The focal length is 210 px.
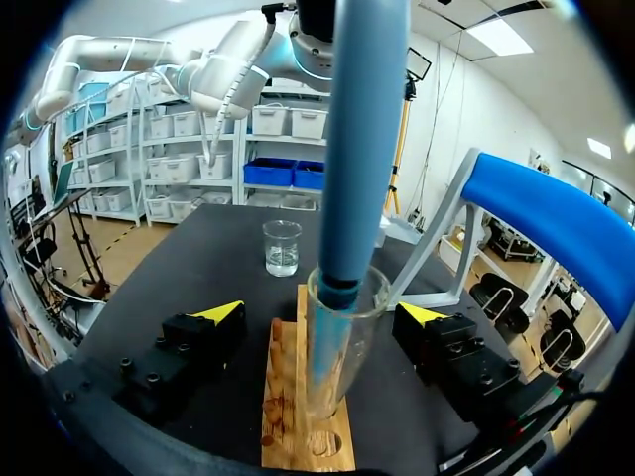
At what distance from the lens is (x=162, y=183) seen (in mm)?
1603

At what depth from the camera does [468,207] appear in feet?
0.829

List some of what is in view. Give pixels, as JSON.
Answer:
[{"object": "rack", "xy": [287, 435]}, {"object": "test tube", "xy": [369, 336]}]

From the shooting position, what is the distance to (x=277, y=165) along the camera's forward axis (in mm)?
2064

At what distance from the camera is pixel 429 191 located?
7.865 ft

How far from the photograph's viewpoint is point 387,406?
165 mm

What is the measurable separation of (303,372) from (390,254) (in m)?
0.385

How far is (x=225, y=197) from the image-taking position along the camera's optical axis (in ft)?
6.153

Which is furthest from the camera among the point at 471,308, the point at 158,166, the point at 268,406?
the point at 158,166

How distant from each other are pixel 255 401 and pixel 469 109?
3.235 meters

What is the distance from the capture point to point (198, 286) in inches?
11.79

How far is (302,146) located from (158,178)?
1577 mm

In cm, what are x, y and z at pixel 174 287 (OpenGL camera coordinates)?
(-24.9, -9.4, -28.1)

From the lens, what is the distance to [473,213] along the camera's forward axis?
24.6 centimetres

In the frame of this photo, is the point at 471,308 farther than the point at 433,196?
No

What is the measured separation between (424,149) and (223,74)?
2.489 metres

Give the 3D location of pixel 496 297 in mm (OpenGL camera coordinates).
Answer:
(893, -334, -751)

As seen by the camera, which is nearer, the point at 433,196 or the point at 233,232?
the point at 233,232
